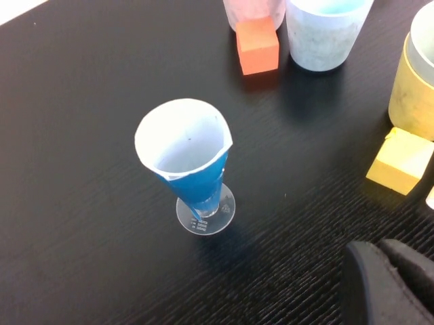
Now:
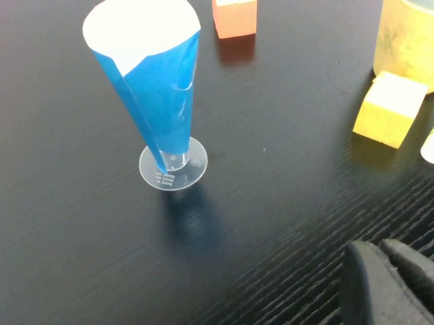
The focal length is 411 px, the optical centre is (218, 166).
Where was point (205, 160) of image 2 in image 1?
[233, 205]
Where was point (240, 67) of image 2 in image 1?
[263, 106]
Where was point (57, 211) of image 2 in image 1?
[111, 254]
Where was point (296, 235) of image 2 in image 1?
[312, 279]
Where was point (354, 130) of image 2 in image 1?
[367, 176]
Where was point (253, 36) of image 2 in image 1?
[276, 71]
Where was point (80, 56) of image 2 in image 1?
[117, 95]
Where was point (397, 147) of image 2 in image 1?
[405, 194]
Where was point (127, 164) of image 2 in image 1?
[166, 209]
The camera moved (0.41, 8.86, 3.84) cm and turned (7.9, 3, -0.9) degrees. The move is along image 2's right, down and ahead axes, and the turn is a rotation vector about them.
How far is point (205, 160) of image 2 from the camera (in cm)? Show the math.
In image 1: (233, 205)
Lens distortion: small
Without the rotation = (233, 205) rotated by (-7.9, -3, 0.9) degrees = (210, 263)
Disparity in y = 263 - 160 = 103 px
Pixels from centre = 263 - 166 = 97 px
Depth = (focal length * move down - pixels from centre * move ahead) / disparity = (411 * 8.86 - 97 * 3.84) / 103 = (3641.46 - 372.48) / 103 = 3268.98 / 103 = 31.7 cm
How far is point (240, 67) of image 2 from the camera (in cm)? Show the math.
In image 1: (263, 106)
Lens distortion: small
Without the rotation = (263, 106) rotated by (-7.9, -3, 0.9) degrees = (241, 164)
Disparity in y = 164 - 67 = 97 px
Pixels from centre = 164 - 166 = -2 px
Depth = (focal length * move down - pixels from centre * move ahead) / disparity = (411 * 8.86 - (-2) * 3.84) / 97 = (3641.46 - (-7.68)) / 97 = 3649.14 / 97 = 37.6 cm
